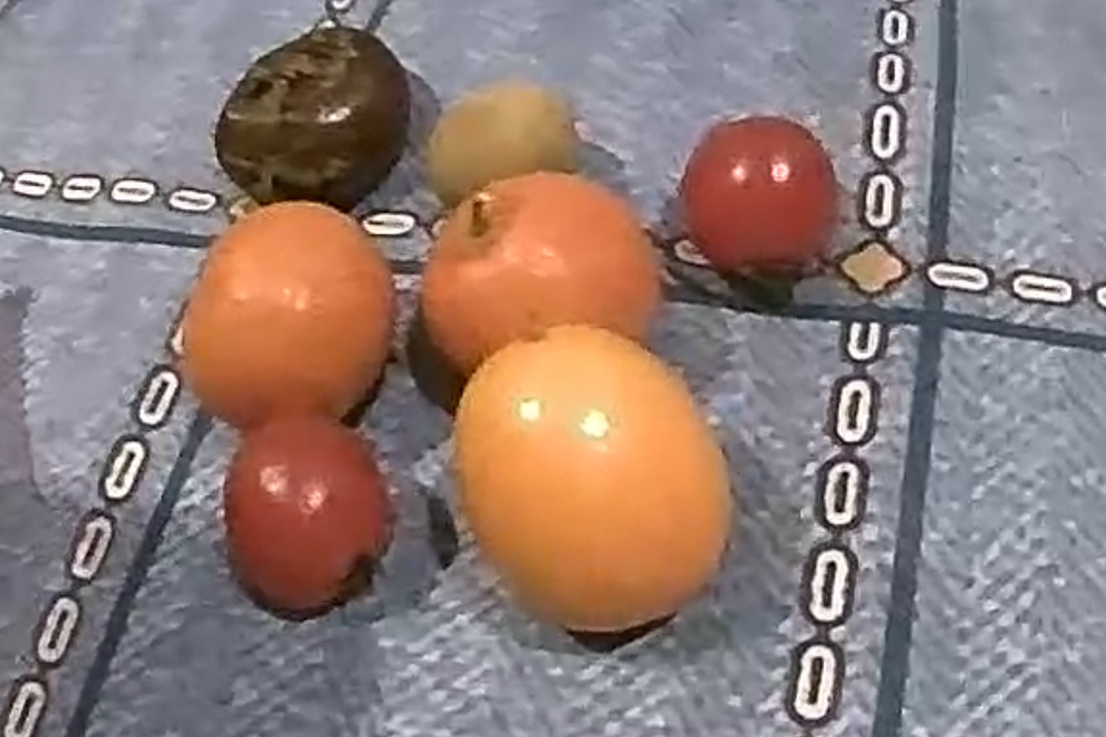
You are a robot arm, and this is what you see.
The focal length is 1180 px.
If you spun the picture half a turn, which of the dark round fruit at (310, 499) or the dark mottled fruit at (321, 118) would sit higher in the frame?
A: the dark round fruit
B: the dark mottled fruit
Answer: A
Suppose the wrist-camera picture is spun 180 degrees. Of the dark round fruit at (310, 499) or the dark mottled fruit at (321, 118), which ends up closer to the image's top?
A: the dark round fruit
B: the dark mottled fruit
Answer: A
